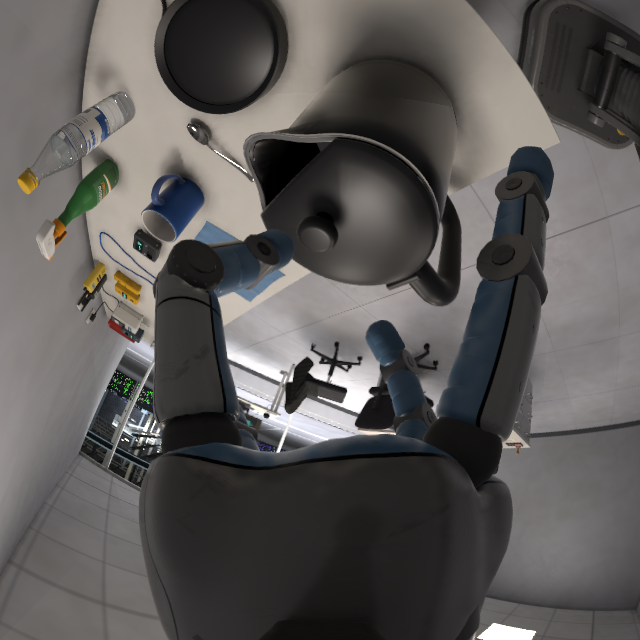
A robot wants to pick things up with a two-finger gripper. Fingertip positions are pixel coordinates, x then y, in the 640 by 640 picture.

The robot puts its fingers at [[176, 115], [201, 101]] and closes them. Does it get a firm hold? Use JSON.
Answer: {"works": false, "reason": "misses"}

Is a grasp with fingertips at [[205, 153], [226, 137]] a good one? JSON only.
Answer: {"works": true}

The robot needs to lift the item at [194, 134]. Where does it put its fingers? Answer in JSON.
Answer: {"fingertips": [[199, 152], [223, 135]]}

